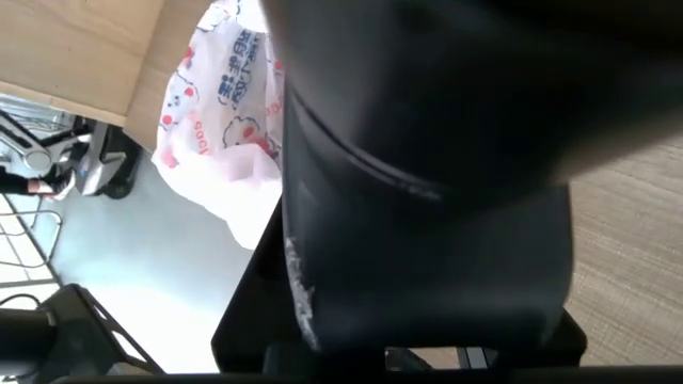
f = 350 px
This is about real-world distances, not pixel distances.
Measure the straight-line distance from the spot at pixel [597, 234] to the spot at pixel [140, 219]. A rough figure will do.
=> Just about 2.0m.
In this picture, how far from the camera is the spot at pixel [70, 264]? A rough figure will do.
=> Looks like 2.1m.
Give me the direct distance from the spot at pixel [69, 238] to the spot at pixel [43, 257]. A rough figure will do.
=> Just about 0.3m.
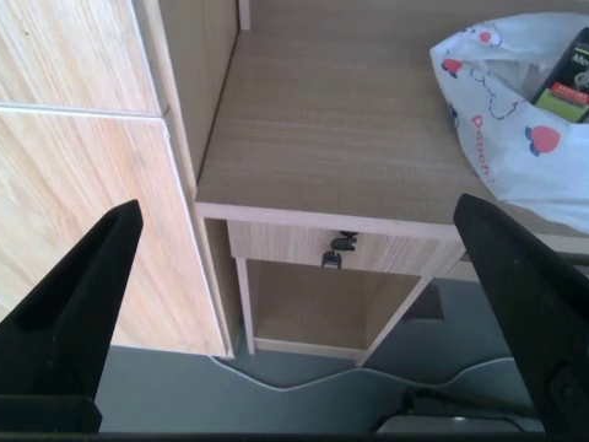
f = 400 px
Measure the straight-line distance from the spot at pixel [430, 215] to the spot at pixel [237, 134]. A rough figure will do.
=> Just about 0.2m.
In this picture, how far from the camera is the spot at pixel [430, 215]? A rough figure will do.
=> Looks like 0.4m.
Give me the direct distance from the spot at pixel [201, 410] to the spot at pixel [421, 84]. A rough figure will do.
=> Just about 0.8m.
